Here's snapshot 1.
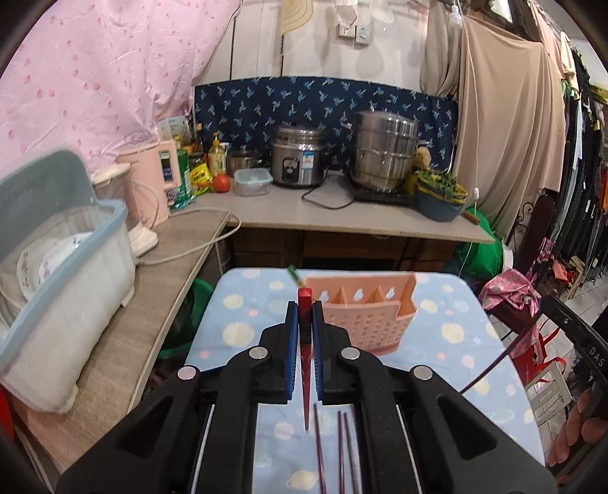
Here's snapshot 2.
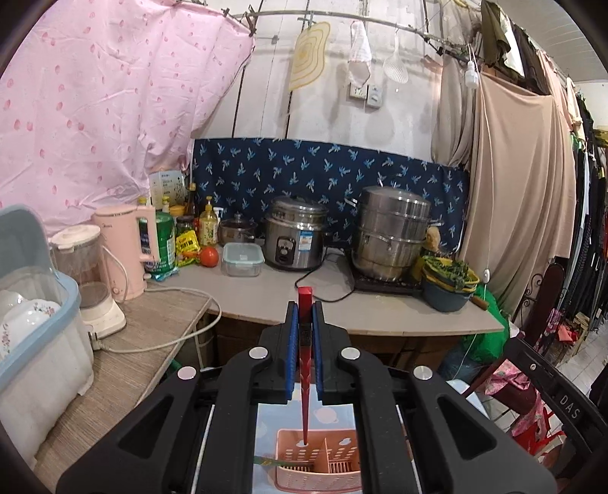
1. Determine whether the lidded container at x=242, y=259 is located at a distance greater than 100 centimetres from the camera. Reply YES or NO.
NO.
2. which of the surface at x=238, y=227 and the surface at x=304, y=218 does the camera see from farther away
The surface at x=238, y=227.
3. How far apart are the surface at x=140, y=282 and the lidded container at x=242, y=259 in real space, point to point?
~35.9 centimetres.
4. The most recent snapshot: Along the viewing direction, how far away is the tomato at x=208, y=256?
~82.4 centimetres.
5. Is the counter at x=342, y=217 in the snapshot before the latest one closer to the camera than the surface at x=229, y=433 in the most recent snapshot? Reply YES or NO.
NO.
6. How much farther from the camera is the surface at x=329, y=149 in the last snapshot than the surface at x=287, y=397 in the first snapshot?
94.8 centimetres.
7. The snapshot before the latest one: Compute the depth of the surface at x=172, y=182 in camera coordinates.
~62.9 centimetres.
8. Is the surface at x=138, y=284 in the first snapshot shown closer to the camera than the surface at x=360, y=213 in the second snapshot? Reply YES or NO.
YES.
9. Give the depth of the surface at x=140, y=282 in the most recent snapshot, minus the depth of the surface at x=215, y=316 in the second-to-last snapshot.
8.9 centimetres.
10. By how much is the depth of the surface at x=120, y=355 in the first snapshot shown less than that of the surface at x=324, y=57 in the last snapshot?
46.2 centimetres.
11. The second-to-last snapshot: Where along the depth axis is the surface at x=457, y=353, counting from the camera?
~37.1 centimetres.
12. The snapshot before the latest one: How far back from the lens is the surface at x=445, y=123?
~97.5 centimetres.
